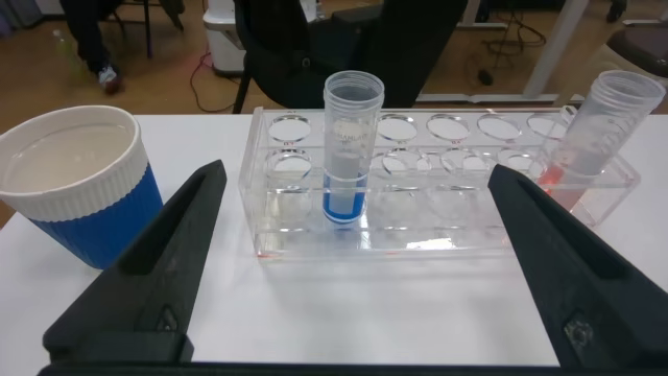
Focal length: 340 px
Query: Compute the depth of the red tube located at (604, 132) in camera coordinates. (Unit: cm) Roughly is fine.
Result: Maybe 18 centimeters.
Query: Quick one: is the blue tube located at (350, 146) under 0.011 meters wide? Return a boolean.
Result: false
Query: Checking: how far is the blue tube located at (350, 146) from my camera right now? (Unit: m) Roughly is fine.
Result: 0.18 meters or so.
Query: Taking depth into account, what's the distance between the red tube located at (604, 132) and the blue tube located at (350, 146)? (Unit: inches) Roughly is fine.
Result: Somewhere around 5 inches.
